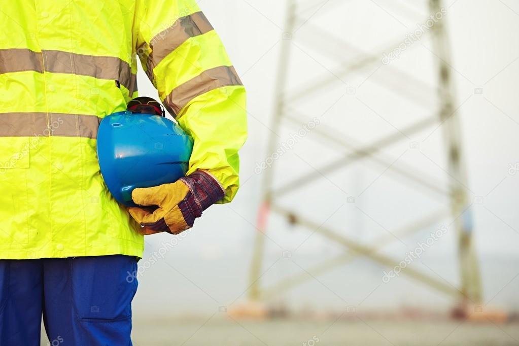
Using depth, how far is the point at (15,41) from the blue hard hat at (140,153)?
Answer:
0.36 m
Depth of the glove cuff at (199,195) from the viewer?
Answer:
2.12 m
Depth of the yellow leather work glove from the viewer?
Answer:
2.09 m
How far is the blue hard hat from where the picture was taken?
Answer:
2.15 m
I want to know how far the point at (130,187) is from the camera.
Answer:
2.12 m
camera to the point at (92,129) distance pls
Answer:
2.12 m
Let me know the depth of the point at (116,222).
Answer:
2.12 m
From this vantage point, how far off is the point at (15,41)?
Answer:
2.10 m
